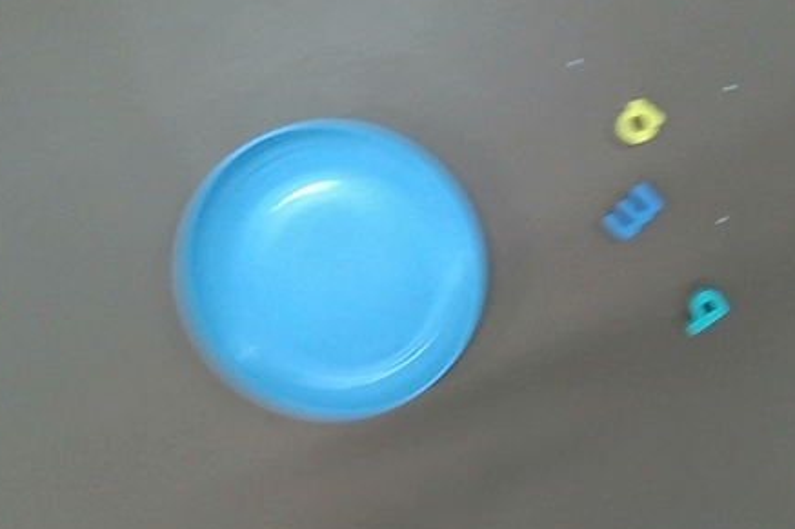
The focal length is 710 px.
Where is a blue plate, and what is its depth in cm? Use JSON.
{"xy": [332, 268], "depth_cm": 48.1}
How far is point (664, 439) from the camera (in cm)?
54.7
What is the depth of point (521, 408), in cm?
53.0
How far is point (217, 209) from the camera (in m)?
0.456
